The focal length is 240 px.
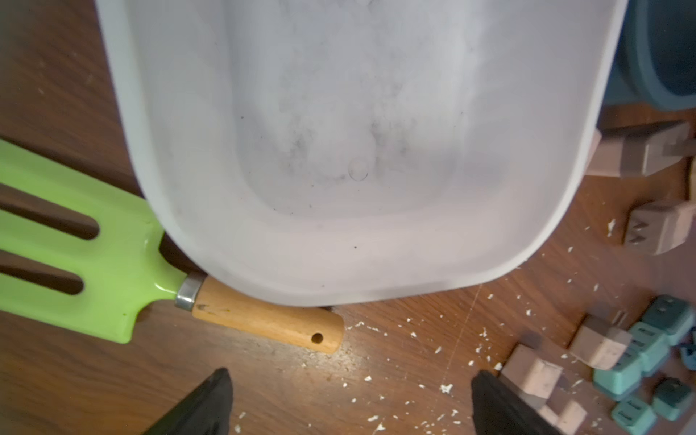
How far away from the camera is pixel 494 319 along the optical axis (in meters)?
0.225

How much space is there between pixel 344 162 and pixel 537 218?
9.6cm

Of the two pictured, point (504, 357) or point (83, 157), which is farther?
point (504, 357)

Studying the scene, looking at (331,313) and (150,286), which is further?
(331,313)

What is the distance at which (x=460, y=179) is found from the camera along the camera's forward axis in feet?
0.493

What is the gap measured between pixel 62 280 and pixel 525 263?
31.1cm

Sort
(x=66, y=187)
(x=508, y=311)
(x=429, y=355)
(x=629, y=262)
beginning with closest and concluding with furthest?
(x=66, y=187) → (x=429, y=355) → (x=508, y=311) → (x=629, y=262)

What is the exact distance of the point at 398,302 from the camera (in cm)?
18.1

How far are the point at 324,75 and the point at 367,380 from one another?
19.8 centimetres

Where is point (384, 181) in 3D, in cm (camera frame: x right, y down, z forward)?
(2.2, -2.5, 14.4)

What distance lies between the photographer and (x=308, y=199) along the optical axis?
13.4cm

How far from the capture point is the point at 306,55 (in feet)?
0.392

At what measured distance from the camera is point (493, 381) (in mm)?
83

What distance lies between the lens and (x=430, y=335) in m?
0.201

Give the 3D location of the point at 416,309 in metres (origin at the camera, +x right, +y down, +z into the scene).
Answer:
(0.053, 0.060, 0.189)

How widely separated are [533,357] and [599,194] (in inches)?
6.16

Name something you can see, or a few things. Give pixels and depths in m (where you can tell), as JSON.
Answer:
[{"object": "white tray", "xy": [339, 272]}, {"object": "green fork", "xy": [94, 244], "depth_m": 0.106}]

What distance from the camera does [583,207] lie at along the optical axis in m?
0.227
